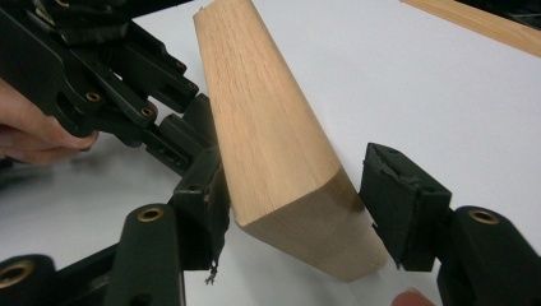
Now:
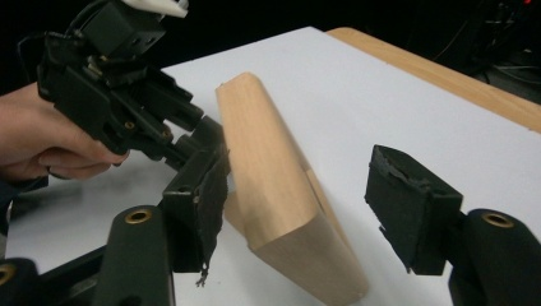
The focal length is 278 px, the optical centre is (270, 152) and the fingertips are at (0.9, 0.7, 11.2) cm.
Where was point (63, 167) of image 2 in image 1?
[17, 149]
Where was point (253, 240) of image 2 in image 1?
[243, 214]
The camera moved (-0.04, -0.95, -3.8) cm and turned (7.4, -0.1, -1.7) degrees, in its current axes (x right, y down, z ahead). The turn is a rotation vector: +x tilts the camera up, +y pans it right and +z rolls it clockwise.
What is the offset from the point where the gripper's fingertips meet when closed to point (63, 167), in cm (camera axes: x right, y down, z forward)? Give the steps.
In image 1: (17, 149)
Lens distortion: small
Corrected for the turn = (17, 149) rotated by (-7.4, 0.1, 1.7) degrees = (16, 177)
Disparity in x = 16 − 63 = -47 px
Pixels from centre = 16 − 270 = -254 px
Depth = (focal length × move right − pixels from centre × move ahead) / disparity = (278 × (-0.04) − (-254) × (-3.8)) / (-47) = (-11.12 − 965.2) / (-47) = -976.32 / (-47) = 20.8 cm
Right of the camera = (x − centre x) × depth / focal length = (63 − 270) × 20.8 / 278 = -15.5 cm
Down from the camera = (y − centre y) × depth / focal length = (167 − 152) × 20.8 / 278 = 1.1 cm
From the fingertips = (right, down, depth) − fingertips = (-15.5, 1.1, 20.8) − (0.9, 0.7, 11.2) = (-16.4, 0.4, 9.6) cm
Between the fingers? no
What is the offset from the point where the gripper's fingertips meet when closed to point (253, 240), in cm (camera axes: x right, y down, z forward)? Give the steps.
In image 1: (243, 214)
Lens distortion: small
Corrected for the turn = (243, 214) rotated by (-7.4, 0.1, 1.7) degrees = (240, 252)
Disparity in x = 240 − 253 = -13 px
Pixels from centre = 240 − 270 = -30 px
Depth = (focal length × move right − pixels from centre × move ahead) / disparity = (278 × (-0.04) − (-30) × (-3.8)) / (-13) = (-11.12 − 114) / (-13) = -125.12 / (-13) = 9.6 cm
Right of the camera = (x − centre x) × depth / focal length = (253 − 270) × 9.6 / 278 = -0.6 cm
Down from the camera = (y − centre y) × depth / focal length = (240 − 152) × 9.6 / 278 = 3.0 cm
From the fingertips = (right, down, depth) − fingertips = (-0.6, 3.0, 9.6) − (0.9, 0.7, 11.2) = (-1.5, 2.3, -1.6) cm
Between the fingers? maybe
